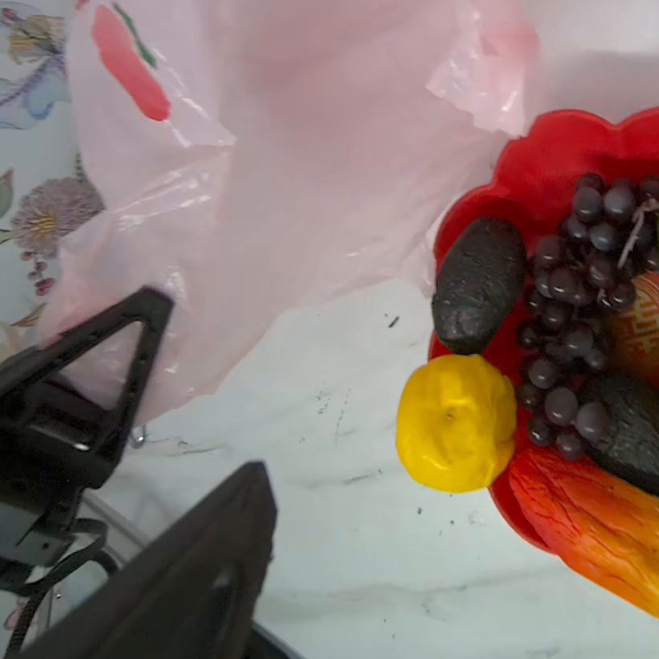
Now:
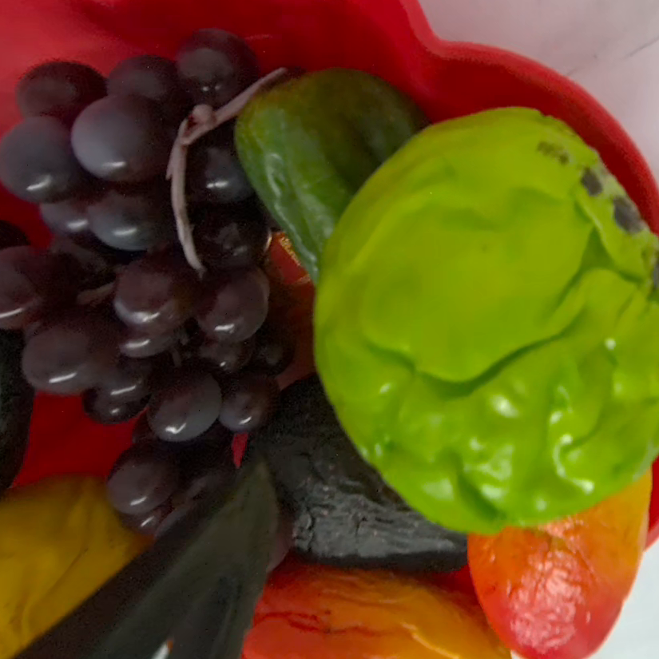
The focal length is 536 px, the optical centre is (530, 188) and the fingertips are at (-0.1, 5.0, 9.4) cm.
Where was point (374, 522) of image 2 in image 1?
[650, 444]
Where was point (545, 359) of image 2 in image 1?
out of view
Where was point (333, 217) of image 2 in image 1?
out of view
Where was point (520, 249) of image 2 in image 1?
out of view
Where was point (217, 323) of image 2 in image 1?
[616, 297]
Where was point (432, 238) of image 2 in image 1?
out of view
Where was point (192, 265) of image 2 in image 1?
[619, 264]
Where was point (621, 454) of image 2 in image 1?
out of view
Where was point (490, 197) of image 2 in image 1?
out of view
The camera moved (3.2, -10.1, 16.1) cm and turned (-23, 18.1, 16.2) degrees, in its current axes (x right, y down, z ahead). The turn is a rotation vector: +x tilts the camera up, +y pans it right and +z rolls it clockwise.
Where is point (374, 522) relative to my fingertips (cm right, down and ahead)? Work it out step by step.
Same point in image 1: (650, 444)
Lens distortion: small
With the camera's turn undone = (650, 444) rotated by (23, -18.1, -16.2) degrees = (506, 194)
Shift in y = 194 − 522 = -328 px
Pixels from centre = 194 − 188 = 6 px
Depth = (focal length × move down − pixels from centre × move ahead) / shift = (536 × (-10.1) − 6 × 16.1) / (-328) = (-5413.6 − 96.6) / (-328) = -5510.2 / (-328) = 16.8 cm
Right of the camera ≈ -4.9 cm
Down from the camera ≈ 9.8 cm
Offset = (right, down, depth) − fingertips = (-4.9, 9.8, 16.8) − (-0.1, 5.0, 9.4) = (-4.8, 4.8, 7.4) cm
If I closed now, would that point be between the fingertips? no
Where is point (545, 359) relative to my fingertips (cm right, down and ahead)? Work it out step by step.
Same point in image 1: out of view, so can't triangulate
Depth by eye ≈ 7.8 cm
Right of the camera ≈ 0.2 cm
Down from the camera ≈ 2.3 cm
Offset = (right, down, depth) − fingertips = (0.2, 2.3, 7.8) − (-0.1, 5.0, 9.4) = (0.3, -2.7, -1.6) cm
If I closed now, would that point be between the fingertips? no
